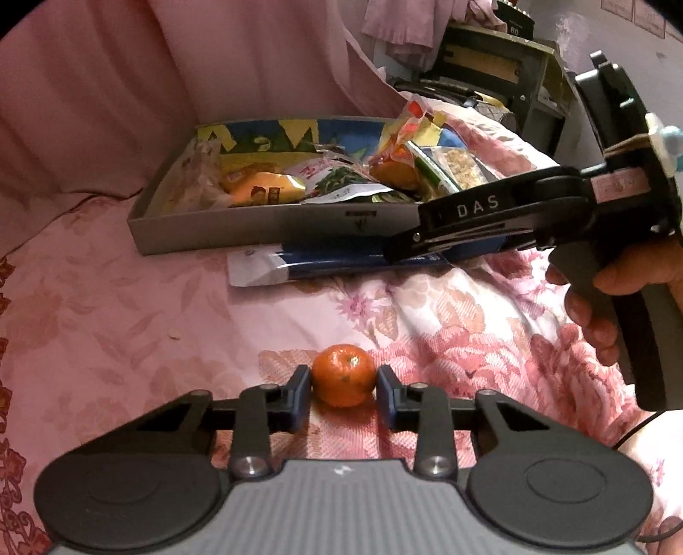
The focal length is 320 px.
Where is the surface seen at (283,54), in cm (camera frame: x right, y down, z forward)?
(-8.9, -35.8, 36.1)

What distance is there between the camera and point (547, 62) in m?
0.535

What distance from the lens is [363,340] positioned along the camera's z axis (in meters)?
0.195

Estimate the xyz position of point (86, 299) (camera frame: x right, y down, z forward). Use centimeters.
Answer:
(-19.0, 0.2, 17.7)

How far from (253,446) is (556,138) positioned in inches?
81.17

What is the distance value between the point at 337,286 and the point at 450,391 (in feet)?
0.342

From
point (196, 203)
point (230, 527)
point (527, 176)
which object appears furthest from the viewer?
point (196, 203)

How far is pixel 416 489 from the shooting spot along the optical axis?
5.3 cm

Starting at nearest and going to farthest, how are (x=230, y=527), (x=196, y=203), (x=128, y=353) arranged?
(x=230, y=527) → (x=128, y=353) → (x=196, y=203)

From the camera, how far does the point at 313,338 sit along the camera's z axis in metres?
0.191

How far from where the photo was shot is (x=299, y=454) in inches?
5.45

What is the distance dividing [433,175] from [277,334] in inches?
8.25

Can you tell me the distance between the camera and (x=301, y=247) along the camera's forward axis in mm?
228

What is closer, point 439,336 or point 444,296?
point 439,336

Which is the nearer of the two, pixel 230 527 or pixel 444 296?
pixel 230 527

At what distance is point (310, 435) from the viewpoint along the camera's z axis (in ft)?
0.482

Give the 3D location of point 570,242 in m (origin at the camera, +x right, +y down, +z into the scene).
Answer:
(0.115, -0.027, 0.129)

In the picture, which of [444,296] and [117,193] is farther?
[117,193]

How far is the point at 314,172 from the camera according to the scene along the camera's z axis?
0.278 meters

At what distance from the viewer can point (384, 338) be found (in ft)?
0.648

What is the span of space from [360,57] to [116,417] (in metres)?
0.521

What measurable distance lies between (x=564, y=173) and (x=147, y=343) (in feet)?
0.786

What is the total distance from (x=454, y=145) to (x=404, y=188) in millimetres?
141
